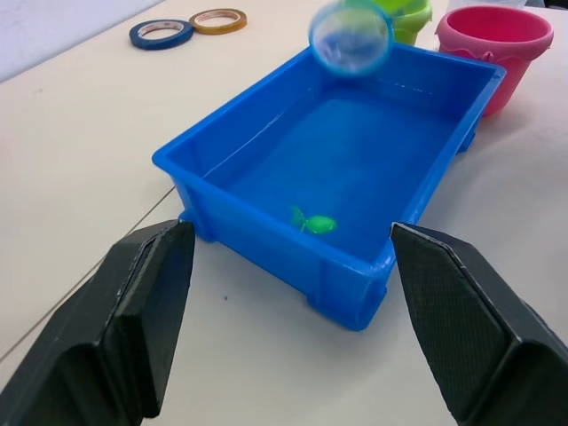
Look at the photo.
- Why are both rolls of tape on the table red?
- They are not; one is blue and one is yellowish-brown.
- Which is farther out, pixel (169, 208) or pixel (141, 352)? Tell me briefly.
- Pixel (169, 208).
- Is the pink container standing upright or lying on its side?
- The pink container is standing upright.
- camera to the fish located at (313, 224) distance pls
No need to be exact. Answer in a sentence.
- I'd say 26 centimetres.
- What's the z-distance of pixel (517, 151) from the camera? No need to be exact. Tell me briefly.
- 34 centimetres.
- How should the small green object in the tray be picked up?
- Grip it gently by its wider body.
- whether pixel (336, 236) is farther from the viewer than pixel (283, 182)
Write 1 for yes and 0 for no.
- 0
